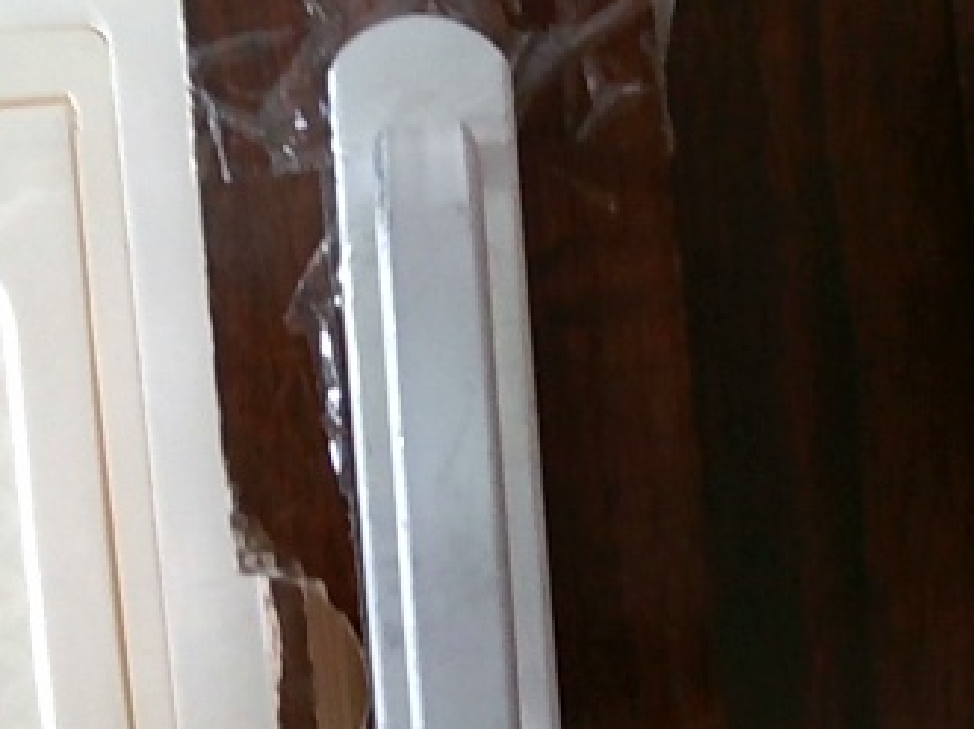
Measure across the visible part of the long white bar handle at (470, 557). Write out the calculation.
True size ~ 2.6 cm
Endpoints: (363, 566), (545, 552)
Apparent size = sqrt((545 - 363)**2 + (566 - 552)**2) = 183 px
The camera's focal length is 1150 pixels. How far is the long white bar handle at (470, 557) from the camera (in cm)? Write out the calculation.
Depth = focal length * true size / apparent size = 1150 * 2.6 / 183 = 16.3 cm
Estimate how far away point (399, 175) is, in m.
0.159
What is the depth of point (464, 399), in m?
0.157
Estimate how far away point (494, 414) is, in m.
0.159
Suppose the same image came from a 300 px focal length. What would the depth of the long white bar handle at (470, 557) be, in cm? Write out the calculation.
Depth = focal length * true size / apparent size = 300 * 2.6 / 183 = 4.3 cm
